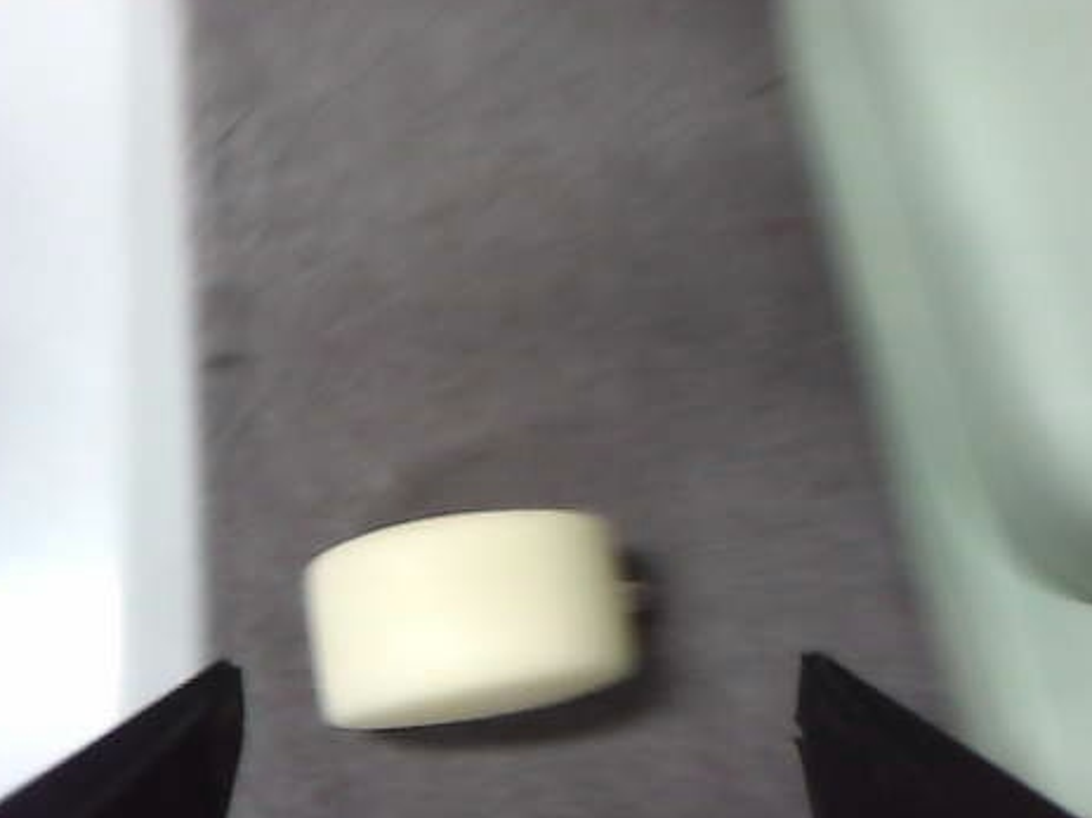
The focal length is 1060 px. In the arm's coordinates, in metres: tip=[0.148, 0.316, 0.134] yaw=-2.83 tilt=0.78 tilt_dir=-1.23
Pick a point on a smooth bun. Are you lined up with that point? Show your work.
Smooth bun: at (472, 616)
Going straight down, the gripper lands at: (531, 783)
Offset right in the image ≈ -0.011 m
Offset up in the image ≈ 0.026 m
Image right, in the arm's axes = (cos(yaw), sin(yaw)) = (cos(-2.83), sin(-2.83)) = (-0.952, -0.307)
Image up, in the arm's axes = (-sin(yaw), cos(yaw)) = (0.307, -0.952)
Move = offset right × image right + offset up × image up = -0.011 × (-0.952, -0.307) + 0.026 × (0.307, -0.952) = (0.018, -0.021) m
Target = tip + move = (0.148, 0.316) + (0.018, -0.021) = (0.166, 0.295) m
Distance to move = √(0.018² + (-0.021)²) = 0.028 m
Lined up (within 0.02 m)? 0.028 ≥ 0.02, so no
